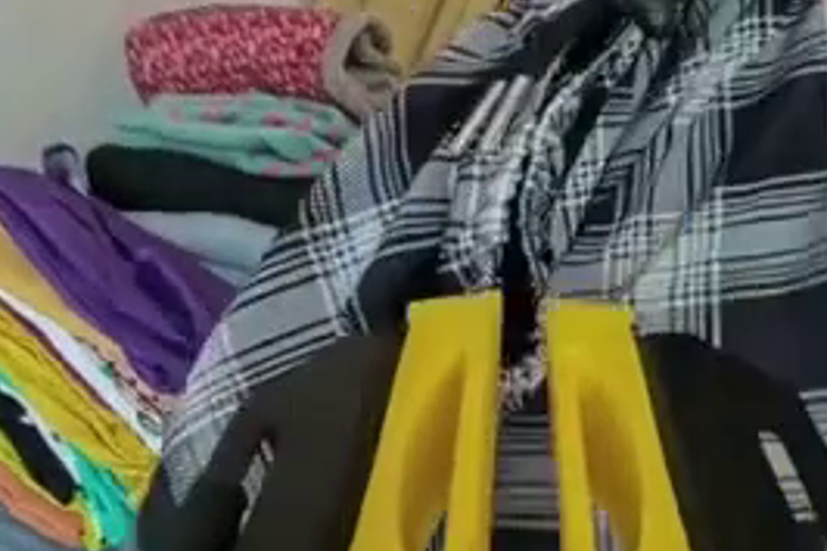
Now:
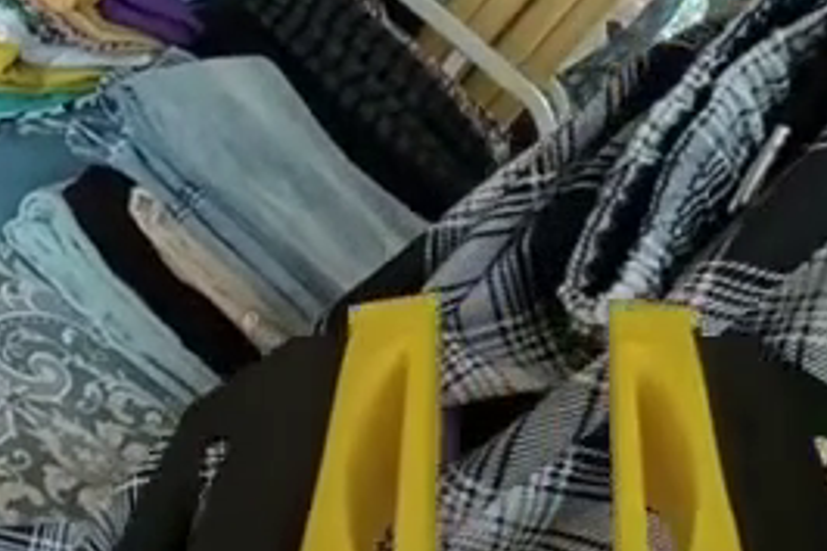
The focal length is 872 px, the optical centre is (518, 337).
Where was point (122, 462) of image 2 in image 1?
out of view
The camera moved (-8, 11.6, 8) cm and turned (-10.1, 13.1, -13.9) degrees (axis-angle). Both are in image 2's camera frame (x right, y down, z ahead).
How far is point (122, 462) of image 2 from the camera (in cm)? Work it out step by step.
In image 1: out of view, so can't triangulate
Depth by eye ≈ 56.7 cm
